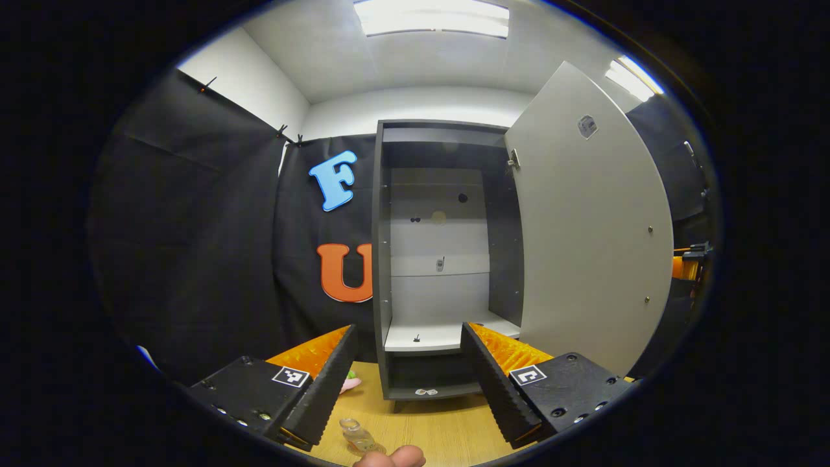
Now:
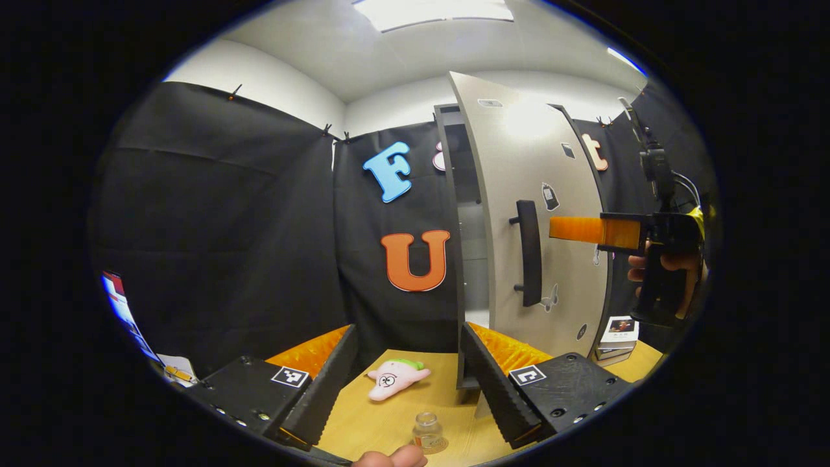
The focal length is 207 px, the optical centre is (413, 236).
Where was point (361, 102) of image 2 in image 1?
[324, 105]
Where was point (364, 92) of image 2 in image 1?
[332, 94]
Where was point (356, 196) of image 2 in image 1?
[298, 201]
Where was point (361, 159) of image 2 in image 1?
[309, 164]
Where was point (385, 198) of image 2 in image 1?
[326, 207]
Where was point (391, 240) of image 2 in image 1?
[327, 250]
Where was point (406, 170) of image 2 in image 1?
[350, 180]
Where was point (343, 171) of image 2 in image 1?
[289, 175]
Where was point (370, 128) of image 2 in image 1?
[323, 134]
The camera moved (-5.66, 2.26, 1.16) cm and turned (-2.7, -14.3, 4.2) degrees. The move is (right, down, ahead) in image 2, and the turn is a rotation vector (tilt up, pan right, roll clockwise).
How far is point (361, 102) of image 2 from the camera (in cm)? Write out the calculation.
Match in image 1: (324, 105)
Lens distortion: too large to triangulate
Estimated depth ≈ 162.3 cm
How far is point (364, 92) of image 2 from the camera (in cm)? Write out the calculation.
Match in image 1: (332, 94)
Lens distortion: too large to triangulate
Estimated depth ≈ 162.8 cm
